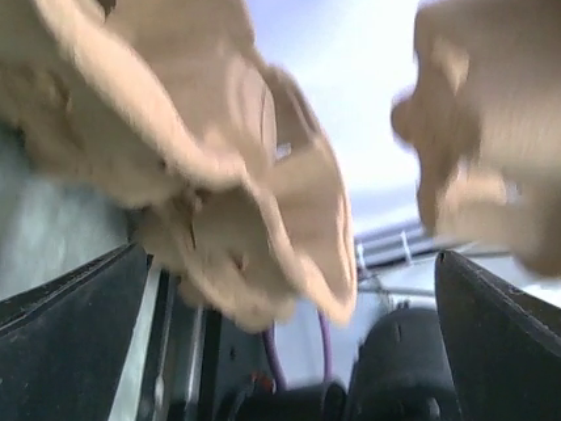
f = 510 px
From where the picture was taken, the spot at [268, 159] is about 7.5 in away.
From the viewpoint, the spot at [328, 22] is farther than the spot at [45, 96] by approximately 9.3 in.
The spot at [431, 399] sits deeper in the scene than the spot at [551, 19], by 3.0 in.
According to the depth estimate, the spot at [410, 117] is 7.0 in from the camera.
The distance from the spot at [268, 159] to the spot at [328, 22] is 9.9 in.
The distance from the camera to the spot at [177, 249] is 9.8 in.
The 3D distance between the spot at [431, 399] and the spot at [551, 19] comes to 5.8 in.
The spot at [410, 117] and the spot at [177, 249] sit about 5.1 in from each other.
